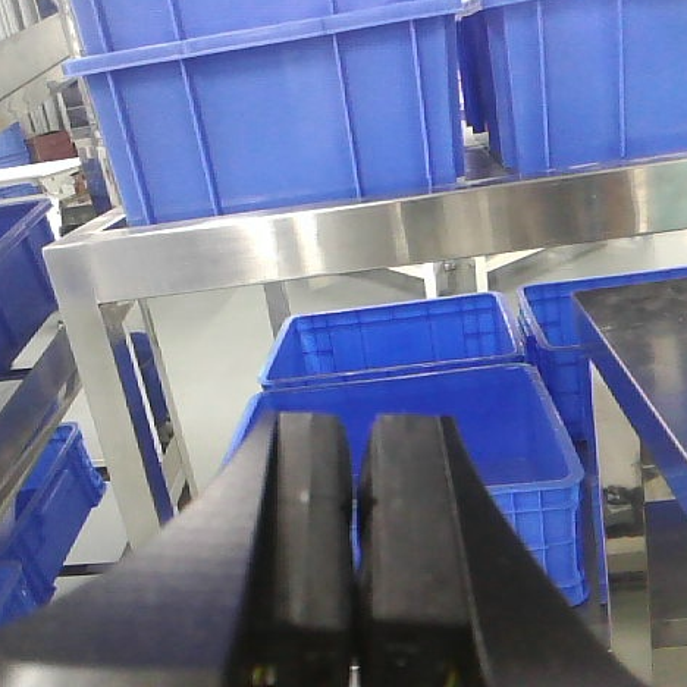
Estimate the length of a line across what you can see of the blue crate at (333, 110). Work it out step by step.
Actual size ≈ 31.3 cm
Endpoints: (109, 149), (455, 90)
Apparent size = √((455 − 109)² + (149 − 90)²) = 351 px
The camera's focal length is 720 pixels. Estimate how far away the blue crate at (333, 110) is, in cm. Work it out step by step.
Distance from the camera = focal length × actual size / apparent size = 720 × 31.3 / 351 = 64.2 cm
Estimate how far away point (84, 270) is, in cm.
66.1
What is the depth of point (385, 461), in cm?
10.0
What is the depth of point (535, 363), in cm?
113.2
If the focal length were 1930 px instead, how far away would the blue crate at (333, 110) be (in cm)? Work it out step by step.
Distance from the camera = focal length × actual size / apparent size = 1930 × 31.3 / 351 = 172.1 cm
